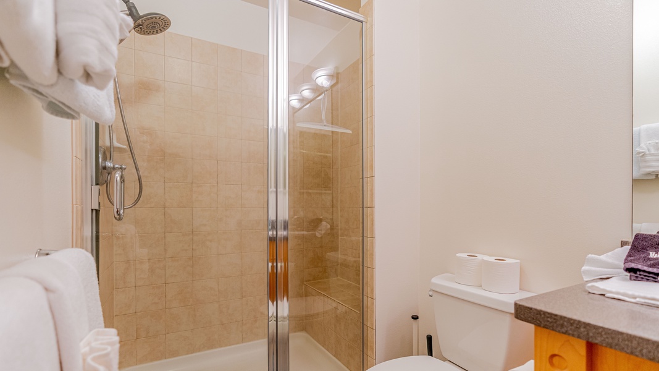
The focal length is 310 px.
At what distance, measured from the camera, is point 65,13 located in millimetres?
386

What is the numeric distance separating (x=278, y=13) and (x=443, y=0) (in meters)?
0.86

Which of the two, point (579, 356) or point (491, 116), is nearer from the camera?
point (579, 356)

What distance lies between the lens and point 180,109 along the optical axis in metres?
1.58

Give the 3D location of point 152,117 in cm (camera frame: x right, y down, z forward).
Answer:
(-86, -33, 153)

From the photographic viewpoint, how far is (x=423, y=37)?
175cm

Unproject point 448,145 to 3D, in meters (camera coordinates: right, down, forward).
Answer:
(0.60, -0.20, 1.59)

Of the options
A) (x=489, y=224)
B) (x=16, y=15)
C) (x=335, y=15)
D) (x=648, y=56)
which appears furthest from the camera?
(x=335, y=15)

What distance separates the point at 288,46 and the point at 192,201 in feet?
3.04

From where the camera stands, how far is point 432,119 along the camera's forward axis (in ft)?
5.53

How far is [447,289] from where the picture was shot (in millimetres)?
1336

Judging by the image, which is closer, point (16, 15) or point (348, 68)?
point (16, 15)

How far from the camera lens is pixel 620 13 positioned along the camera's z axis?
1.02 meters

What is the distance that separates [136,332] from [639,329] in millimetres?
1898

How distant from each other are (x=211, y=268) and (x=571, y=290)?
156cm

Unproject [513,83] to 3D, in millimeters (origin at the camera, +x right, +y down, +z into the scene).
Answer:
(767, -423, 1312)

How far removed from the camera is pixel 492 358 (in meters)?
1.17

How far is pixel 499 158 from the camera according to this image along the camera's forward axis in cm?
136

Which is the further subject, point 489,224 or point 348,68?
point 348,68

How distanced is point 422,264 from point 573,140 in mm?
910

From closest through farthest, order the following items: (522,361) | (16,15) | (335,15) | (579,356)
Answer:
(16,15), (579,356), (522,361), (335,15)

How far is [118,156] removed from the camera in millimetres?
1428

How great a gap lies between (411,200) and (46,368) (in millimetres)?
1584
